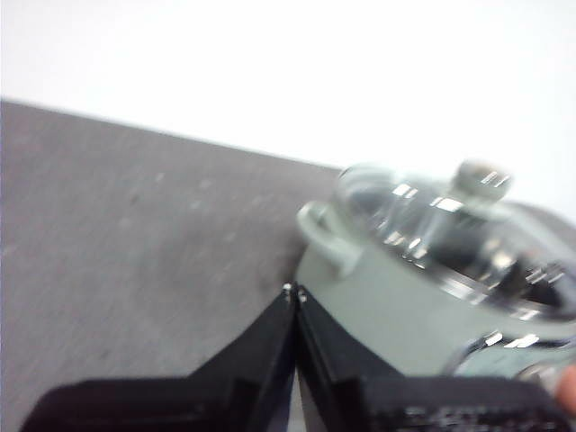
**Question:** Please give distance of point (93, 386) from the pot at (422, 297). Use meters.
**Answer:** 0.261

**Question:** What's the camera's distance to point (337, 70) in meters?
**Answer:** 0.764

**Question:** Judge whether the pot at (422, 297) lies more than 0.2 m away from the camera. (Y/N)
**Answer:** Y

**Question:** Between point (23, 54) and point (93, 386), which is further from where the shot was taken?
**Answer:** point (23, 54)

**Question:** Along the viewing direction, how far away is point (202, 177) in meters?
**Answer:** 0.667

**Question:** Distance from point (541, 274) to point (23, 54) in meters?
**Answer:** 0.761

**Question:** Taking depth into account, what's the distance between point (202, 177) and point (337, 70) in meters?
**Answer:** 0.324

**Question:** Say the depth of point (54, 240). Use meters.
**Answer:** 0.418

